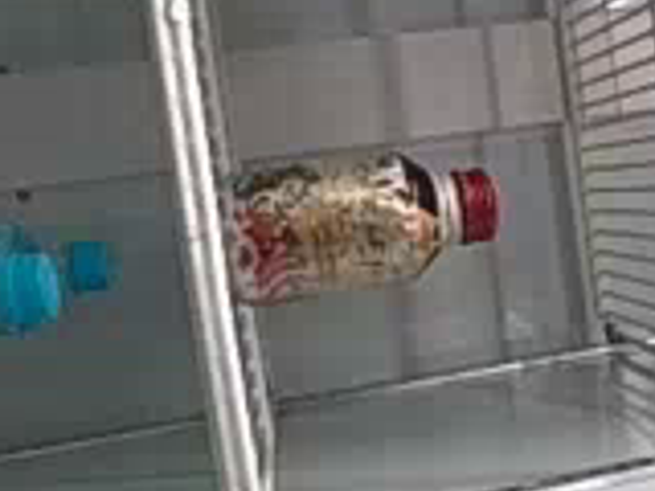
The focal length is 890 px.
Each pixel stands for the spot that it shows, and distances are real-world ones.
### From the spot at pixel (571, 71), how far is the spot at pixel (341, 435)? Round it. Tell me briefly.
About 35 cm apart.

### Work out how far the spot at pixel (354, 26) is from the camera's viewpoint. Round it. Tell me briefly.
About 74 cm.

### Say the depth of the spot at pixel (390, 10). Round it. Tell me briefly.
Maybe 74 cm.

### Guess how far the spot at pixel (632, 190) is from the lens. Round it. Tell me briefly.
Roughly 65 cm.

### Please estimate how far the spot at pixel (632, 190) lies from the spot at pixel (288, 272). Round it. Tell me briefly.
roughly 34 cm

